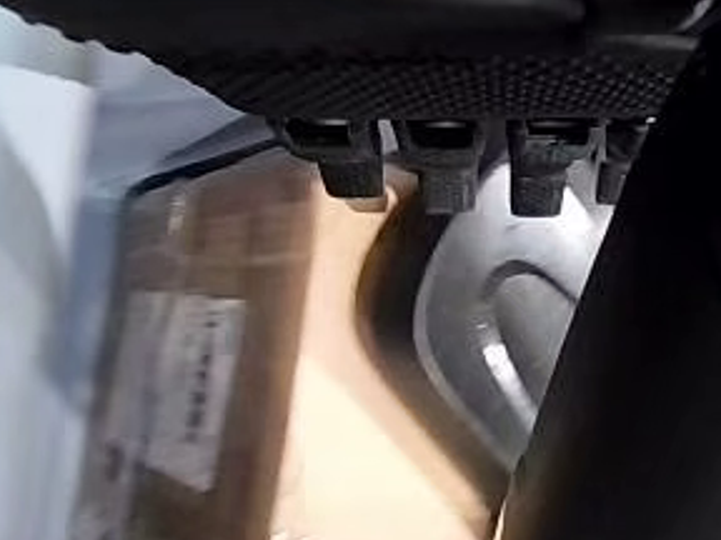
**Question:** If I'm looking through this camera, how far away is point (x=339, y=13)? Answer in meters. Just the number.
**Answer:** 0.061

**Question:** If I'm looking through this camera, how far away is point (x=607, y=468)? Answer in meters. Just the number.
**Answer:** 0.073

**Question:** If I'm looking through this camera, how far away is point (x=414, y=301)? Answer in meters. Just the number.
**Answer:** 0.275

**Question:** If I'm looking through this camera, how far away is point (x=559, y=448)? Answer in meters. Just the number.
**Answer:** 0.081

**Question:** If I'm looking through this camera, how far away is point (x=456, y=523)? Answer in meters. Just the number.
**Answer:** 0.283

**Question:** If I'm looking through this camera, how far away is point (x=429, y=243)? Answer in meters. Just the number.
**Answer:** 0.275

